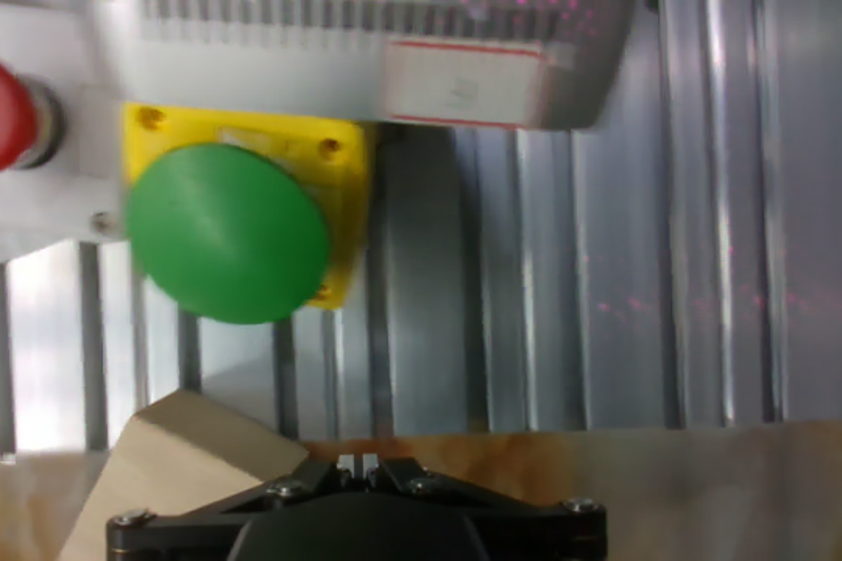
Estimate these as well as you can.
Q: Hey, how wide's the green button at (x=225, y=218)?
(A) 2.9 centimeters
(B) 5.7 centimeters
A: (B) 5.7 centimeters
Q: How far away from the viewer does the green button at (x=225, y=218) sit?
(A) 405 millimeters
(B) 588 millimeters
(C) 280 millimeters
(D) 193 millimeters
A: (D) 193 millimeters
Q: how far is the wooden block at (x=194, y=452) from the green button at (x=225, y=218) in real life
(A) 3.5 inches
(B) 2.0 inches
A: (A) 3.5 inches
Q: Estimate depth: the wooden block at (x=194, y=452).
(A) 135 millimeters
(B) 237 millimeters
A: (B) 237 millimeters
